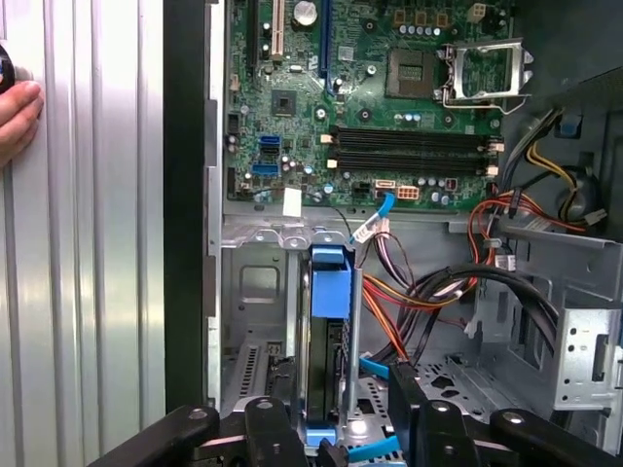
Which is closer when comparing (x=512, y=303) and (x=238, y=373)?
(x=238, y=373)

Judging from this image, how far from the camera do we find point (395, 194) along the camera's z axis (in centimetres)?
34.6

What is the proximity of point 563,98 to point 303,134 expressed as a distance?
0.213m

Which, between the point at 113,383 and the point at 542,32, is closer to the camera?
the point at 542,32

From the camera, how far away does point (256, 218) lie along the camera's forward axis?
354 millimetres

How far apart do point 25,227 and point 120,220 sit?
0.088 meters

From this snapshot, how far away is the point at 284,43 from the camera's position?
0.331 meters

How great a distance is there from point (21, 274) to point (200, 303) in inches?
10.82

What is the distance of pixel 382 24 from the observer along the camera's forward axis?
33.5 cm

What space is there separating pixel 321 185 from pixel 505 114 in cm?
17.0

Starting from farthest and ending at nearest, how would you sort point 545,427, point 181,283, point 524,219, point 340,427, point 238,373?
point 524,219 > point 238,373 > point 340,427 > point 181,283 > point 545,427

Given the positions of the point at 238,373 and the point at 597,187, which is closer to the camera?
the point at 238,373

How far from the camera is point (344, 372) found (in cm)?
22.5

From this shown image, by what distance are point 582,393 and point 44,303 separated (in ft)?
1.439

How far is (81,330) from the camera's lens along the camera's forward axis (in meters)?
0.369

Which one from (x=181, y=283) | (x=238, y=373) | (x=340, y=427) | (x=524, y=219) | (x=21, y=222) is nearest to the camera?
(x=181, y=283)

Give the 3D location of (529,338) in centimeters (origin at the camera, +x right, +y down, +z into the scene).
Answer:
(21.1, 9.7, 37.0)

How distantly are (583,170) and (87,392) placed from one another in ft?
1.736

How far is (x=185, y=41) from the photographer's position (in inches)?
7.00

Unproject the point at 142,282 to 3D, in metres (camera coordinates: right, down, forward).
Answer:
(-0.162, 0.043, 0.369)

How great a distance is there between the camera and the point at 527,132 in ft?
1.175

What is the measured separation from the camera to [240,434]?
10.0 cm

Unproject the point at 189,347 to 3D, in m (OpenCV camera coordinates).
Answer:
(-0.062, 0.055, 0.194)
